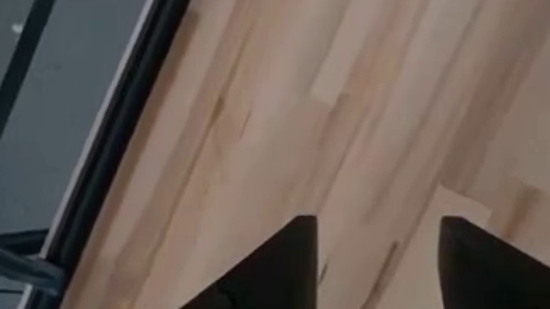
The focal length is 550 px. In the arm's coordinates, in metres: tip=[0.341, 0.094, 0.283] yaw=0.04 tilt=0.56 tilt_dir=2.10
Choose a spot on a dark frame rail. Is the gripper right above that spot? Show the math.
Dark frame rail: at (158, 44)
Going straight down, the gripper lands at: (473, 236)
Gap right in the picture: about -0.249 m
Gap up in the picture: about 0.161 m
Picture right, in the arm's axes = (cos(yaw), sin(yaw)) = (cos(0.04), sin(0.04)) = (0.999, 0.040)
Picture up, in the arm's axes = (-sin(yaw), cos(yaw)) = (-0.040, 0.999)
Move = gap right * picture right + gap up * picture up = -0.249 * (0.999, 0.040) + 0.161 * (-0.040, 0.999) = (-0.255, 0.151) m
New position = tip + move = (0.341, 0.094) + (-0.255, 0.151) = (0.086, 0.245) m
Distance to move = sqrt((-0.255)^2 + 0.151^2) = 0.296 m
Lined up (within 0.02 m)? 0.296 >= 0.02, so no
